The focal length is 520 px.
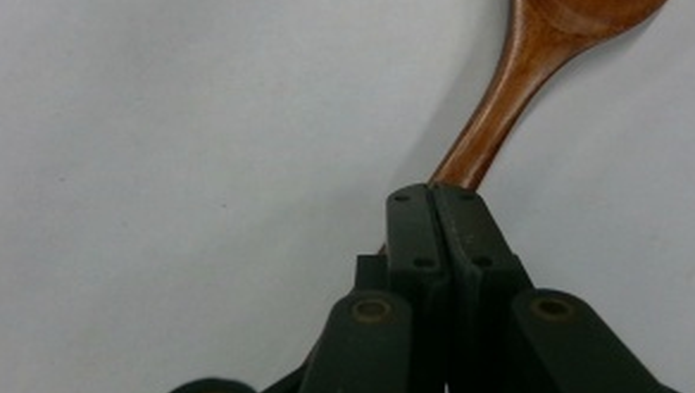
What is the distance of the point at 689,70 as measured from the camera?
0.120 metres

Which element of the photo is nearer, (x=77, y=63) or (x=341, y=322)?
(x=341, y=322)

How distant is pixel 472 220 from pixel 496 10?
61 millimetres

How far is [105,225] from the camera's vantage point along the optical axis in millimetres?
117

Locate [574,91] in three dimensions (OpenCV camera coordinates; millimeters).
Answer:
(54, -25, 119)

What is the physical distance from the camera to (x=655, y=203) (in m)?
0.120

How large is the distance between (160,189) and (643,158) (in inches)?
4.45

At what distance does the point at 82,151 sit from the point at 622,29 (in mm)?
124

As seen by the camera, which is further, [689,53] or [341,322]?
[689,53]

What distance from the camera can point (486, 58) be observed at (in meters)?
0.118

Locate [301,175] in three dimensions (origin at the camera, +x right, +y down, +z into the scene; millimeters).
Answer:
(-10, -5, 118)

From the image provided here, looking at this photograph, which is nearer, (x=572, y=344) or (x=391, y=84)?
(x=572, y=344)

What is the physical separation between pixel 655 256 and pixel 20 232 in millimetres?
145

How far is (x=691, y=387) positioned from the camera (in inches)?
4.76

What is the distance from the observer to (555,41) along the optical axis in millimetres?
114

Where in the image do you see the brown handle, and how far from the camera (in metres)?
[486, 125], 0.116 metres

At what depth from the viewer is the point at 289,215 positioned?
0.386 feet

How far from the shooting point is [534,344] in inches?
2.37
